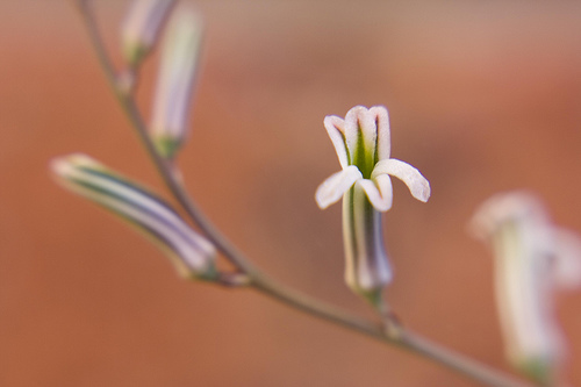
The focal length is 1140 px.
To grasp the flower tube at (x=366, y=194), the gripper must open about 0.8 cm.
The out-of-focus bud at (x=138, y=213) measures 0.3 cm across.
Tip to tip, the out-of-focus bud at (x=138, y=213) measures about 1.6 cm.
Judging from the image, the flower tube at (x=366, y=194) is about 1.4 cm long.
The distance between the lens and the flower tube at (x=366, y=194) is 8.2 cm.
